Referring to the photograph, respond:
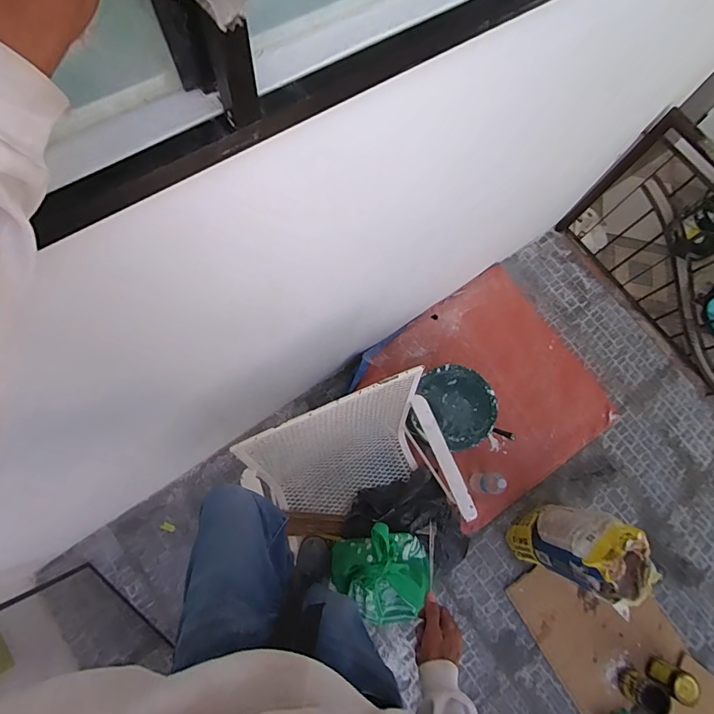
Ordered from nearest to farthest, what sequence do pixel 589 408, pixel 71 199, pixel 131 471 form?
1. pixel 71 199
2. pixel 131 471
3. pixel 589 408

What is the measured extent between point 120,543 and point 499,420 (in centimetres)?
158.9

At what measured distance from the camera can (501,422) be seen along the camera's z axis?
1.84 m

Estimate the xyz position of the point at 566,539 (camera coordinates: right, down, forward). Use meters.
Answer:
(0.654, 0.569, 1.311)

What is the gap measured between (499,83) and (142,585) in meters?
2.10

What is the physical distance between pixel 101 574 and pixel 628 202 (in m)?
2.54

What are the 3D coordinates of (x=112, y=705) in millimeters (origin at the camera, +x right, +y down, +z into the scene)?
(-153, 217, 262)

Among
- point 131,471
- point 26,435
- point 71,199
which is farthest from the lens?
point 131,471

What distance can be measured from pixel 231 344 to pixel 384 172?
89.8cm

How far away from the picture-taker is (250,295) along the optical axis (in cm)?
163.9

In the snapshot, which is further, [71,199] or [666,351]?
[666,351]

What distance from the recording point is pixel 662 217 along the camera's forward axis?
1675 millimetres

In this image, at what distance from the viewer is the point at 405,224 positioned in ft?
5.48

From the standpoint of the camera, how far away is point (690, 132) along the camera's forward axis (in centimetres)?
141.4

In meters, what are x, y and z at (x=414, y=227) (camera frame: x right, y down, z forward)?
(0.231, -0.520, 1.675)

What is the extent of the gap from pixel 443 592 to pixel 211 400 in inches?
45.44

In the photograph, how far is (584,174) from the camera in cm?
159.0

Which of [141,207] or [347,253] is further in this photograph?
[347,253]

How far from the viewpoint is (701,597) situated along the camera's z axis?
1710mm

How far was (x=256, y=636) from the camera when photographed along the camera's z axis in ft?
1.94

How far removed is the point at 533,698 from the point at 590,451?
955mm

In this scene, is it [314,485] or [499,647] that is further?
[499,647]

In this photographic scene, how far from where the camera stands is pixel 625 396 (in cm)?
187.7
